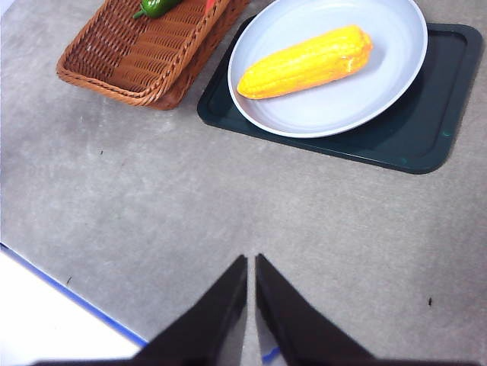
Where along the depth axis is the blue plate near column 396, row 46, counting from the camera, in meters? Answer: About 0.34 meters from the camera.
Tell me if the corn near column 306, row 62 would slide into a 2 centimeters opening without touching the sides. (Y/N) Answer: N
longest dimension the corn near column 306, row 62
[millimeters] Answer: Somewhere around 136 millimeters.
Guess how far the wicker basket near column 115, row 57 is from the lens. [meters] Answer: The wicker basket near column 115, row 57 sits about 0.51 meters away.
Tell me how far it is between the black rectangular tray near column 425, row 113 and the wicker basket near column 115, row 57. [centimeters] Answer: My estimate is 43 centimeters.
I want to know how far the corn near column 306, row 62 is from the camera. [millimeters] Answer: Approximately 325 millimeters.
